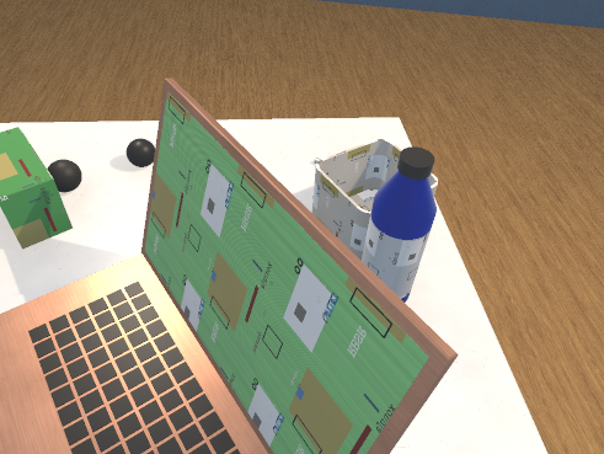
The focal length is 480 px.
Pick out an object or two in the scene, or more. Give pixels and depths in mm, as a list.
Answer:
- laptop [186, 359]: 456 mm
- ball [140, 153]: 649 mm
- bottle [401, 222]: 436 mm

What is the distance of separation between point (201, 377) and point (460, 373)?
24.9cm

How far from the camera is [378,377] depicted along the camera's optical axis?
0.938 ft

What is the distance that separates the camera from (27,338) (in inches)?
18.22

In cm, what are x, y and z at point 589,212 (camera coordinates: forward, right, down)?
(177.3, 105.2, -5.4)

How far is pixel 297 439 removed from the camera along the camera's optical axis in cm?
36.3

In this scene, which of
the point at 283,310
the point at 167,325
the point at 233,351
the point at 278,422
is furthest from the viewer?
the point at 167,325

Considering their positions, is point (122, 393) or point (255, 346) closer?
point (255, 346)

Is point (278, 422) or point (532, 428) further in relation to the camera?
point (532, 428)

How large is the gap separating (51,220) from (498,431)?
521 millimetres

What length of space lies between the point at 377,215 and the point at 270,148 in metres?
0.316

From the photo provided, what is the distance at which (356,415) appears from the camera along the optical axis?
0.307m

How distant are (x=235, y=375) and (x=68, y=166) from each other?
0.368 metres

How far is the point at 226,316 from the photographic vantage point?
0.415 m

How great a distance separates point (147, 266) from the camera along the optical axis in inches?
20.97

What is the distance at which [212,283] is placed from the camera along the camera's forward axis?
426 millimetres

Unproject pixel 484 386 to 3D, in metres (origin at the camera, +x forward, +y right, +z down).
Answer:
(0.467, 0.174, 0.153)

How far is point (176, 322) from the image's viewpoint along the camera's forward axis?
1.586 ft
